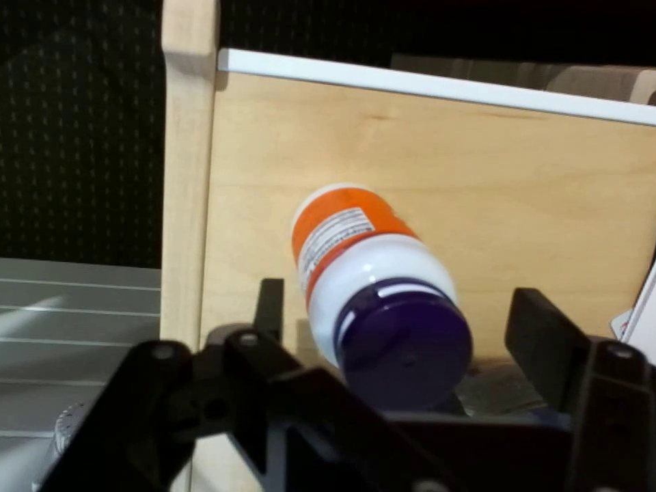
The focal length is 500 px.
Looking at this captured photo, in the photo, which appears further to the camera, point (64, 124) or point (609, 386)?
point (64, 124)

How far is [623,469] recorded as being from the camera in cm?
7.6

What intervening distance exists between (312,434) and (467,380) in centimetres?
17.5

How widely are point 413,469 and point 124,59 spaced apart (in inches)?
33.60

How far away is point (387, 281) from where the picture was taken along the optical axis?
0.159m

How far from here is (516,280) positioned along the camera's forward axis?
271mm

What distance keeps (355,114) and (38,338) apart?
51.4cm

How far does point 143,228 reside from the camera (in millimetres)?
890

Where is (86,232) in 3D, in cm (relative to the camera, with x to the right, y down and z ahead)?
(-42.8, -2.4, 87.7)

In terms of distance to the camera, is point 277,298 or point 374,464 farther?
point 277,298

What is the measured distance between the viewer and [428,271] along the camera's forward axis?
6.66 inches

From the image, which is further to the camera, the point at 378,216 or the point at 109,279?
the point at 109,279

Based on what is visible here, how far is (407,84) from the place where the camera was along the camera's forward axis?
224mm

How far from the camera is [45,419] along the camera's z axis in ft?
1.521

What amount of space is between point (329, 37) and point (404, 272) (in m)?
0.728

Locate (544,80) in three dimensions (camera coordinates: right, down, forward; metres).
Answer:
(0.157, -0.119, 0.368)

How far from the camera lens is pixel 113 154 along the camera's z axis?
835 millimetres
